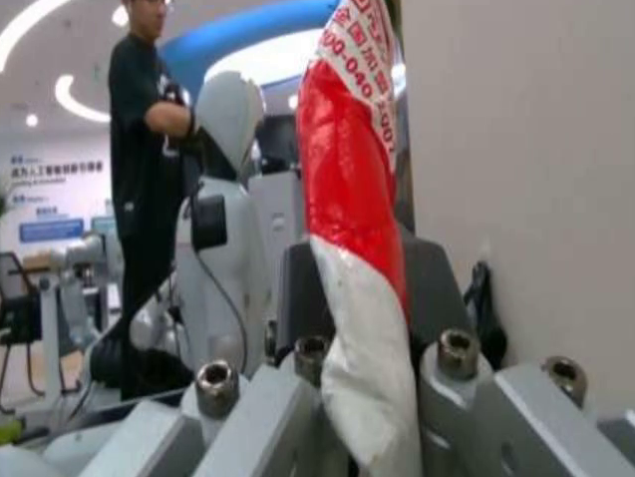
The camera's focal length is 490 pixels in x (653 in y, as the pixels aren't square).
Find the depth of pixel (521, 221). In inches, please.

About 45.9 in.

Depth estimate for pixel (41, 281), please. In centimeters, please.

Looks like 268.7 cm.

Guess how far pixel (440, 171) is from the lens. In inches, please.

That's 63.7 in.

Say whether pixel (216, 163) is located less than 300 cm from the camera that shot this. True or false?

True

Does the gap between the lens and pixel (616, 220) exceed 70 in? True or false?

False

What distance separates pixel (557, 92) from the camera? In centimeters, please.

99.5 cm, roughly.

